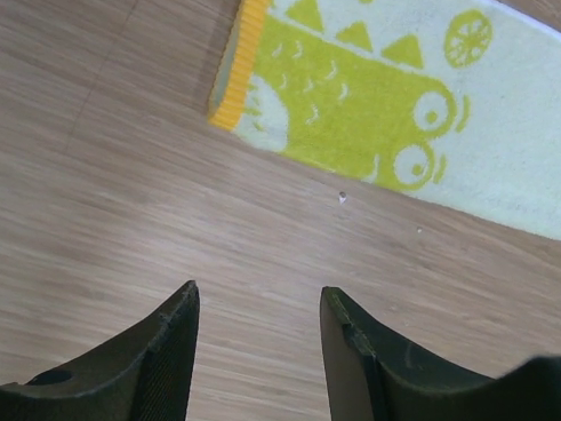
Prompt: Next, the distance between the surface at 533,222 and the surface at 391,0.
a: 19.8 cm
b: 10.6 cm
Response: a

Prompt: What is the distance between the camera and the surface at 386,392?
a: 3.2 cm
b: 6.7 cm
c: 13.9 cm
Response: b

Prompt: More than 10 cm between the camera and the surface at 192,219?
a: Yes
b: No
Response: a

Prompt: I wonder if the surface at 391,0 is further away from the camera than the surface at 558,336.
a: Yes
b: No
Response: b

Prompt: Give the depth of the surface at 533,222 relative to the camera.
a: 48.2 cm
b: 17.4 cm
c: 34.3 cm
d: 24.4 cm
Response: c

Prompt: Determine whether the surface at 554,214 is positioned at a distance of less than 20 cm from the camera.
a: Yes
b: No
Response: b

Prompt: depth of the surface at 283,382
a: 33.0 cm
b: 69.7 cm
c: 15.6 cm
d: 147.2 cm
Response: a

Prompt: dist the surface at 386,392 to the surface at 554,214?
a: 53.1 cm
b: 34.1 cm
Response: b

